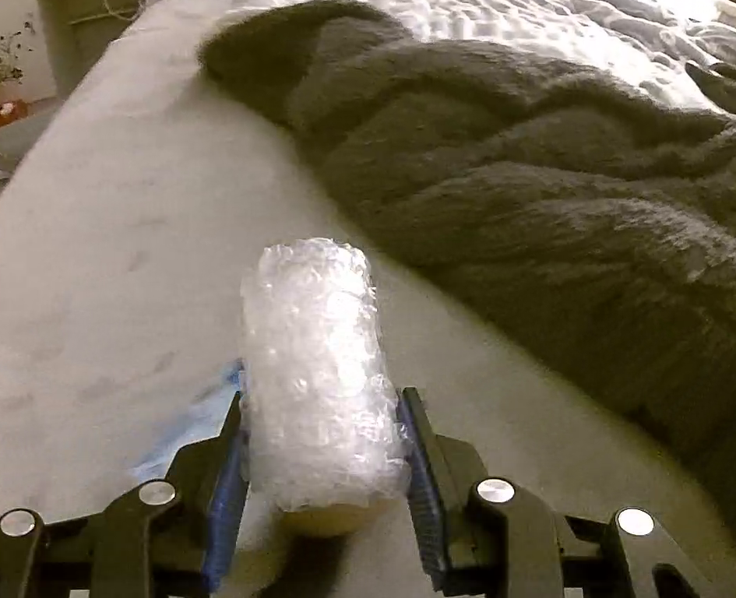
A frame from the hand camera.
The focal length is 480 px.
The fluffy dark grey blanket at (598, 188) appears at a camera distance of 8.6 inches.
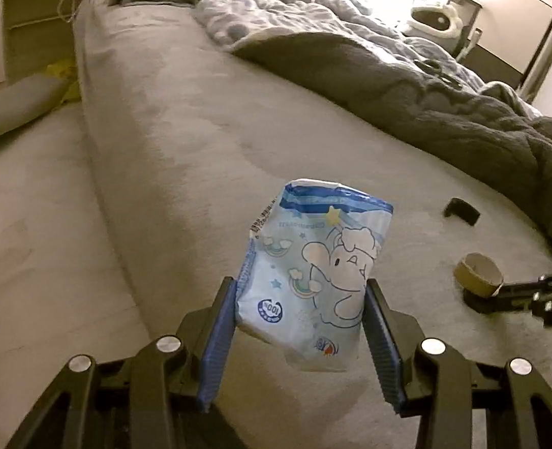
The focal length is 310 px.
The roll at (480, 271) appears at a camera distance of 9.9 inches.
